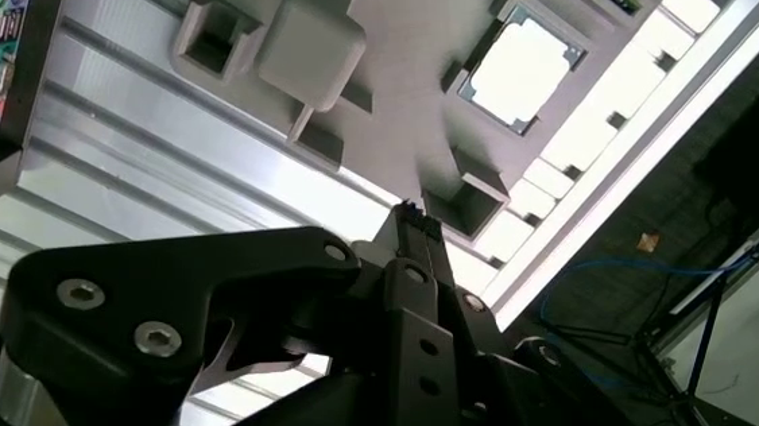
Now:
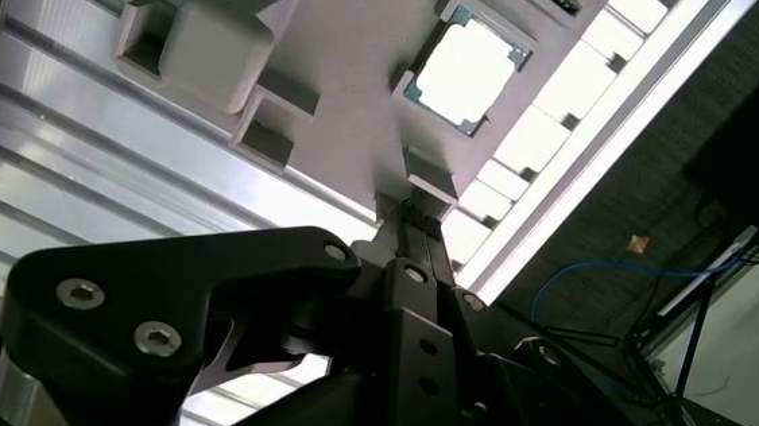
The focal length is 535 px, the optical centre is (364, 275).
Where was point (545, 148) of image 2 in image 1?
[591, 147]
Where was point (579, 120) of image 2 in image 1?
[626, 119]
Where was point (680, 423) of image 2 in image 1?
[692, 421]
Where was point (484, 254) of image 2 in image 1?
[526, 252]
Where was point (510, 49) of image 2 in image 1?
[565, 48]
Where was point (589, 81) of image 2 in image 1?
[639, 80]
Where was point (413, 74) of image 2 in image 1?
[467, 73]
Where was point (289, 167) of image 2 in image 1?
[342, 166]
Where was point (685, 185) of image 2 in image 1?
[695, 183]
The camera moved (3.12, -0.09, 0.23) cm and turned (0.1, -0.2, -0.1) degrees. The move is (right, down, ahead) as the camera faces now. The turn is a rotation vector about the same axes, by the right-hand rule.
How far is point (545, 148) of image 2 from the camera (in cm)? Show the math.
Same point in image 1: (591, 147)
Lens distortion: small
With the camera's turn undone = (591, 147) rotated by (-0.1, 0.2, 0.1) degrees = (593, 148)
Shift in x = 593 - 545 = 48 px
Pixels from centre = 593 - 364 = 229 px
Depth = (focal length * move right - pixels from centre * move ahead) / shift = (535 * 3.12 - 229 * 0.23) / 48 = (1669.2 - 52.67) / 48 = 1616.53 / 48 = 33.7 cm
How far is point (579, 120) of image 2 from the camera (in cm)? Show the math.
Same point in image 1: (626, 119)
Lens distortion: small
With the camera's turn undone = (626, 119) rotated by (-0.1, 0.2, 0.1) degrees = (628, 120)
Shift in x = 628 - 579 = 49 px
Pixels from centre = 628 - 364 = 264 px
Depth = (focal length * move right - pixels from centre * move ahead) / shift = (535 * 3.12 - 264 * 0.23) / 49 = (1669.2 - 60.72) / 49 = 1608.48 / 49 = 32.8 cm
